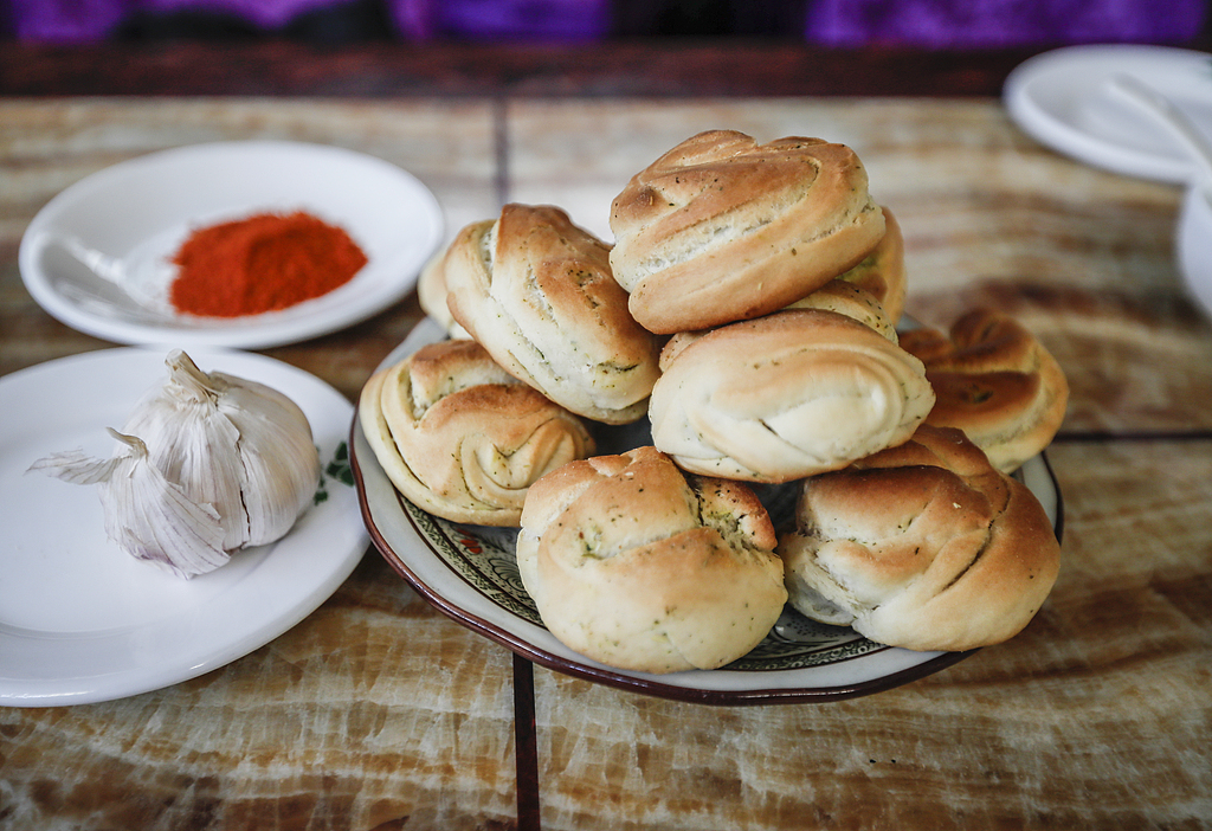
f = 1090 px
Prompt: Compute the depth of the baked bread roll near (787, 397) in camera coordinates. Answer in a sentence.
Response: Relative to the camera, the baked bread roll near (787, 397) sits at a depth of 248 millimeters.

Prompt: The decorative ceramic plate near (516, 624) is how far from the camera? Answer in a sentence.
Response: Along the camera's viewing axis, the decorative ceramic plate near (516, 624) is 263 millimeters out.

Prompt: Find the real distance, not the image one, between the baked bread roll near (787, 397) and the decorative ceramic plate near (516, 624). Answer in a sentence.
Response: The vector from the baked bread roll near (787, 397) to the decorative ceramic plate near (516, 624) has a length of 84 millimeters.

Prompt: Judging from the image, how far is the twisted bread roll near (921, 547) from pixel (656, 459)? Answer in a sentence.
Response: The Euclidean distance from the twisted bread roll near (921, 547) to pixel (656, 459) measures 67 millimeters.

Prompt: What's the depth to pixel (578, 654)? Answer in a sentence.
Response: Seen from the camera, pixel (578, 654) lies at a depth of 257 millimeters.

